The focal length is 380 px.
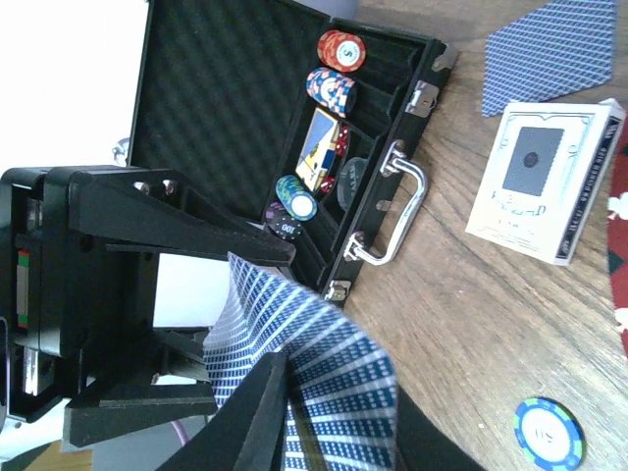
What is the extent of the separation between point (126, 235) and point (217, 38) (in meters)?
0.420

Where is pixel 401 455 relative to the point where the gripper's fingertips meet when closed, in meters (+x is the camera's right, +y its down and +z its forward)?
(0.010, -0.005, -0.045)

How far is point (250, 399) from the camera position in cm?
6.6

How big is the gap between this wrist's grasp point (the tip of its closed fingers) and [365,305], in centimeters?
31.4

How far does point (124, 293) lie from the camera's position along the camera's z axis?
174 millimetres

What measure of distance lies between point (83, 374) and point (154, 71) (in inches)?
16.86

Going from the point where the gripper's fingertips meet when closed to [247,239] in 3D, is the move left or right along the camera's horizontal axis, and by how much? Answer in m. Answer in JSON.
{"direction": "left", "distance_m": 0.026}

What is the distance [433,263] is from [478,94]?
13.9 centimetres

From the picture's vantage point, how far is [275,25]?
18.56 inches

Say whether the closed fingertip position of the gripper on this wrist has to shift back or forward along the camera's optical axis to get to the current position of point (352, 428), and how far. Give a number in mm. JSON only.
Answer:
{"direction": "back", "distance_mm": 26}

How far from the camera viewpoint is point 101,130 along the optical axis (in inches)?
20.31

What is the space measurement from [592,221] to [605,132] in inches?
1.92

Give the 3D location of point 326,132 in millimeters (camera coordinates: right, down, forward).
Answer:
(17, -124, 462)

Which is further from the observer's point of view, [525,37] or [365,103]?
[365,103]

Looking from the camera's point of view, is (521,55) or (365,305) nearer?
(521,55)

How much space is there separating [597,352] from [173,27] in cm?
51.6

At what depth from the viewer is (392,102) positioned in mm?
327

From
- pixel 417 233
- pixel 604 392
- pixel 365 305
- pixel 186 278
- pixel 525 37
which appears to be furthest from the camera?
pixel 186 278

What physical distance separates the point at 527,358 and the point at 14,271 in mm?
275

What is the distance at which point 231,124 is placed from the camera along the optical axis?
1.715ft

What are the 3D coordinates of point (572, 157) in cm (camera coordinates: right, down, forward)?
(14.5, -4.3, 21.1)

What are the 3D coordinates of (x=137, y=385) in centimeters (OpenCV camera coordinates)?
(-7.5, 6.4, 16.4)

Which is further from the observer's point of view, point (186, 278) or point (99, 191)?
point (186, 278)

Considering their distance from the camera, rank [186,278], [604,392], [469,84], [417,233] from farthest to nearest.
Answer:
[186,278], [417,233], [469,84], [604,392]

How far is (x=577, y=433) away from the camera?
8.28 inches

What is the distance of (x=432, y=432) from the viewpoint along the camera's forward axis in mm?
56

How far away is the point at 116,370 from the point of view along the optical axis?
0.167 m
